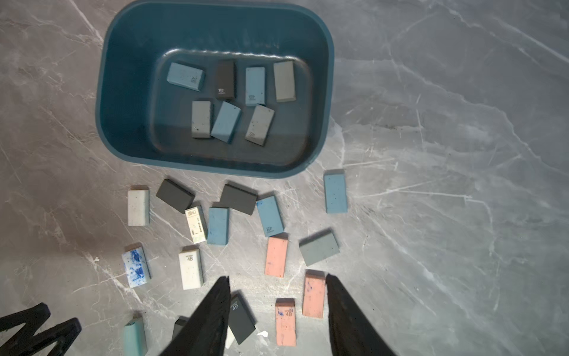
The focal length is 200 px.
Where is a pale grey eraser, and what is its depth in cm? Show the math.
Position in the image: (261, 119)
Edge pixels: (253, 142), (265, 107)
Apparent size = sqrt((265 - 253)^2 + (142 - 107)^2) = 37 px
Actual size ≈ 4.4 cm
Depth = focal length * actual size / apparent size = 200 * 4.4 / 37 = 23.8 cm
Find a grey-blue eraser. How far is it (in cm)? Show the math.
Position in the image: (267, 208)
Edge pixels: (264, 198), (275, 234)
Apparent size = sqrt((275 - 264)^2 + (234 - 198)^2) = 38 px
Actual size ≈ 4.4 cm
Depth = focal length * actual size / apparent size = 200 * 4.4 / 38 = 23.2 cm
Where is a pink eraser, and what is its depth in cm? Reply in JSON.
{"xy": [277, 244], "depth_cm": 24.9}
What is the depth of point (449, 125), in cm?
24.7
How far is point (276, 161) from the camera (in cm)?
25.8
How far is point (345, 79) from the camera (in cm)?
25.8
